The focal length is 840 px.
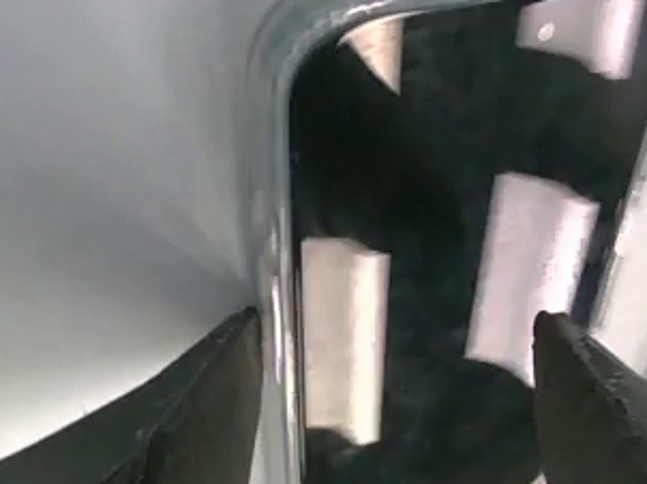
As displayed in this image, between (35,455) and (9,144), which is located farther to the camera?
(9,144)

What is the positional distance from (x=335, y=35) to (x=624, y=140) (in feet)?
0.213

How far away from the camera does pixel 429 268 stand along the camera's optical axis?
14.9 cm

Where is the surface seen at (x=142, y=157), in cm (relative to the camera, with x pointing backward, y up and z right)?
(-12.4, 1.2, -2.6)

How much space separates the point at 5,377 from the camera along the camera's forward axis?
5.42 inches

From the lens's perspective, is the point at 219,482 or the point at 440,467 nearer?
the point at 219,482

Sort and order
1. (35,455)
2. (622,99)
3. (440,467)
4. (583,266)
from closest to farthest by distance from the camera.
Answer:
(35,455) < (622,99) < (583,266) < (440,467)

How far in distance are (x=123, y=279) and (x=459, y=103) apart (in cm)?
5.9

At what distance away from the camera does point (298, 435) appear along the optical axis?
6.50 inches

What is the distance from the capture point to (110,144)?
0.395 feet

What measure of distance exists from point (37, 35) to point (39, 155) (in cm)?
1.7

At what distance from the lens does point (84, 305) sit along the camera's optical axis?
0.136 metres

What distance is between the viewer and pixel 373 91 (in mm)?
120

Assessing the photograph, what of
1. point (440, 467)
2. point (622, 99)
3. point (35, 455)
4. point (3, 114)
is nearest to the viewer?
point (35, 455)

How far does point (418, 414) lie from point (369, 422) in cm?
1.3

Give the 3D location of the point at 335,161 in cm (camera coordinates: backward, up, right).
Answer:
(-12.5, 1.2, 0.2)

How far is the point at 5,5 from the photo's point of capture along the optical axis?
10.4 centimetres

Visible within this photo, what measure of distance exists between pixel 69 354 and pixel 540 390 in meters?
0.080

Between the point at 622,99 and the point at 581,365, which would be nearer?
the point at 581,365

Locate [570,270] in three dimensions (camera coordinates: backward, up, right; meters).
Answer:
(-0.166, -0.006, 0.050)

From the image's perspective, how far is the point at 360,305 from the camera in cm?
14.8

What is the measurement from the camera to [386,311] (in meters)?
0.151

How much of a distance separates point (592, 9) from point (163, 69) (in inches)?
2.58
